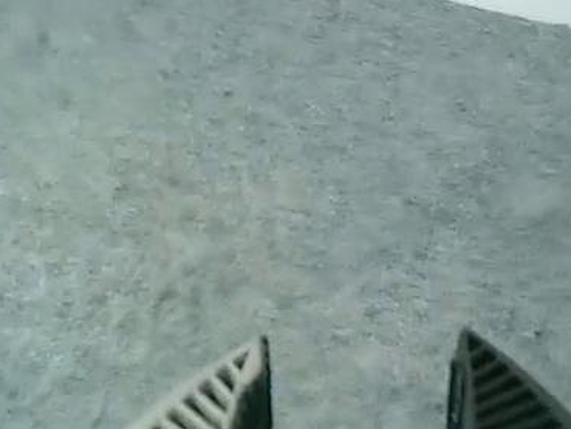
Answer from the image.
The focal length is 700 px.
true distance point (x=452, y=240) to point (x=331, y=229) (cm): 5.1
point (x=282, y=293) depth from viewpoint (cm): 27.2
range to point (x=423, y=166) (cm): 31.1
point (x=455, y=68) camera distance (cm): 35.0
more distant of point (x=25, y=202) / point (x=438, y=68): point (x=438, y=68)
